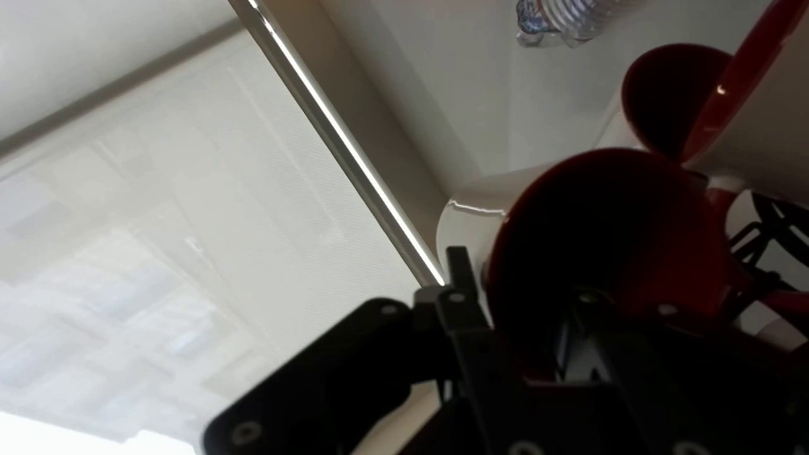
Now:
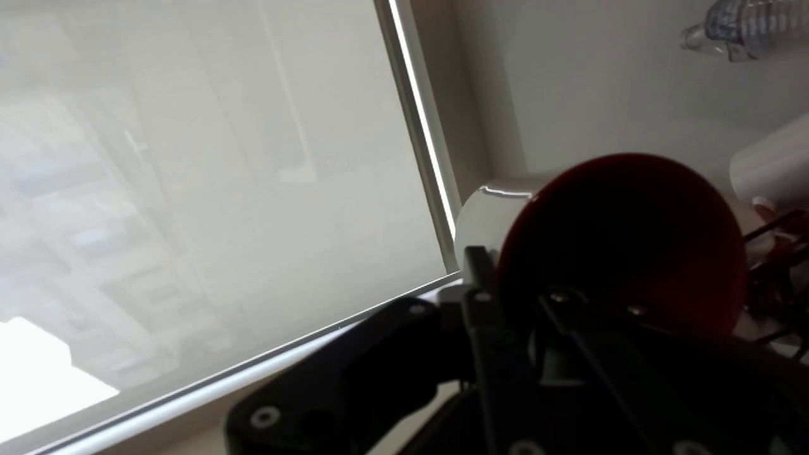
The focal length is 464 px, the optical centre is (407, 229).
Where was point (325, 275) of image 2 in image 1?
hidden
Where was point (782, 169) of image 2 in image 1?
hidden
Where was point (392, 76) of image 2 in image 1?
[324, 141]
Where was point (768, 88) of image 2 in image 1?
[624, 63]
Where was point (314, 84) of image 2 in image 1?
[248, 174]
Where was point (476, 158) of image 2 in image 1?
[429, 197]
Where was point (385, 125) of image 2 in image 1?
[332, 190]
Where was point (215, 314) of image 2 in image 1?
hidden
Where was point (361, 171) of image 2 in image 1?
[321, 242]
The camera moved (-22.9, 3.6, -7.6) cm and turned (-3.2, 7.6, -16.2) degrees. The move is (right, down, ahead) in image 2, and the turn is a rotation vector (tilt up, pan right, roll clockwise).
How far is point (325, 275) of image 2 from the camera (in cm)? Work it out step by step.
In image 1: hidden, so can't triangulate
Estimated depth ≈ 121.2 cm
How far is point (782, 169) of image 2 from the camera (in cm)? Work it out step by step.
In image 1: hidden, so can't triangulate
Estimated depth ≈ 39.8 cm
